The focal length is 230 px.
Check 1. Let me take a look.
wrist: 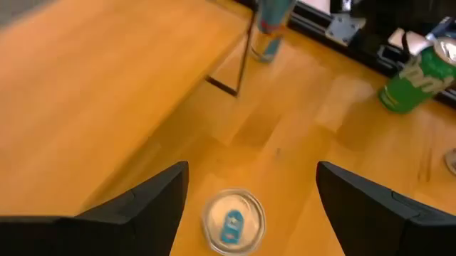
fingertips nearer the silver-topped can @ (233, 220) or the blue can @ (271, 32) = silver-topped can
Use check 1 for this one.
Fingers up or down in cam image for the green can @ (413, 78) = up
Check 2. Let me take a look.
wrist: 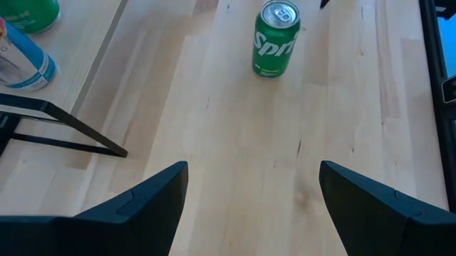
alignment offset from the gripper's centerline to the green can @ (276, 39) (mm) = 55 to the right; 65 up
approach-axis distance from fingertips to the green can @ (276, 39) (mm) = 255
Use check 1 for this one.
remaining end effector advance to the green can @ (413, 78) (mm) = 266
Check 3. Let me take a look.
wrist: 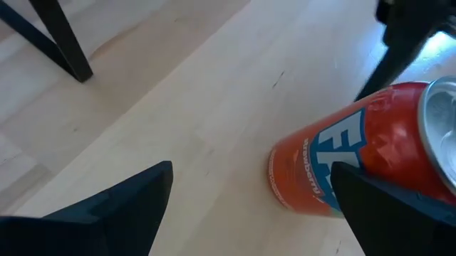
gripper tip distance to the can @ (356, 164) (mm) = 46
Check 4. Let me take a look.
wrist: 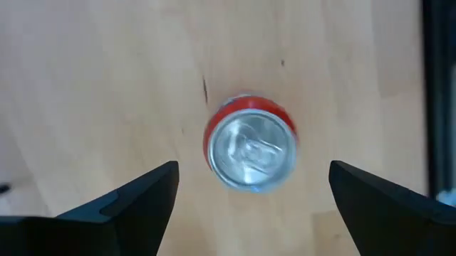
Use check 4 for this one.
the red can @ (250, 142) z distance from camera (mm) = 139
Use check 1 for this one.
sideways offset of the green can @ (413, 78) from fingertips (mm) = 275 to the right
